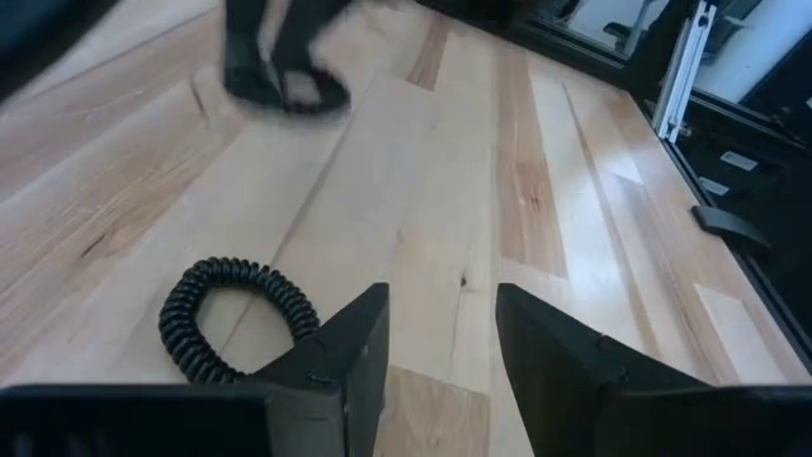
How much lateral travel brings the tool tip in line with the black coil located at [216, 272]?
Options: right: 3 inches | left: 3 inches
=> left: 3 inches
